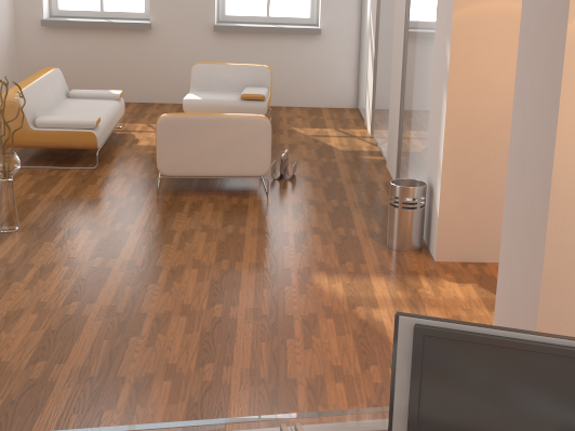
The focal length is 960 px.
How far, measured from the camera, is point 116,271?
234 inches

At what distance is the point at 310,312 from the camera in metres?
5.35

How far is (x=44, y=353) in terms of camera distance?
4.74m

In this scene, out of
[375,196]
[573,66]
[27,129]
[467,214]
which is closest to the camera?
[573,66]

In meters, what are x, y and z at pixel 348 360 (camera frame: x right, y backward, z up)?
(0.30, -4.75, -0.72)

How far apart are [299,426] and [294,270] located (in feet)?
11.6

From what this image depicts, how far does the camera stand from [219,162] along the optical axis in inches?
303

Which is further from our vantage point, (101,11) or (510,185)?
(101,11)

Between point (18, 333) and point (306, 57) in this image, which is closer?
point (18, 333)

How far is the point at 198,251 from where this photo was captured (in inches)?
251

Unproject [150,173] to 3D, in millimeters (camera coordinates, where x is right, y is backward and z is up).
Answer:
(-1202, -8485, 372)

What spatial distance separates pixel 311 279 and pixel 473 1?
77.7 inches

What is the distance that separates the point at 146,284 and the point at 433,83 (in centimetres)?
237

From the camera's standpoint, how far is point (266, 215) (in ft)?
23.8

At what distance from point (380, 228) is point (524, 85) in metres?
2.95

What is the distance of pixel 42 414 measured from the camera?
4141 mm

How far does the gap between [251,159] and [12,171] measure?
6.41ft

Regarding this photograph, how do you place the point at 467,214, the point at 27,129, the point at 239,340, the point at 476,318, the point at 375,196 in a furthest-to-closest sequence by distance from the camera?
the point at 27,129 > the point at 375,196 > the point at 467,214 > the point at 476,318 > the point at 239,340

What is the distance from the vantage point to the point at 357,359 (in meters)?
4.76

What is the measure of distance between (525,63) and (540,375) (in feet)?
7.70

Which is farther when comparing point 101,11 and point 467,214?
point 101,11

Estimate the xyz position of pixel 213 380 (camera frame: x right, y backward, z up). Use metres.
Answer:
(-0.34, -4.49, -0.77)

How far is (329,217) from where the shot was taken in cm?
725
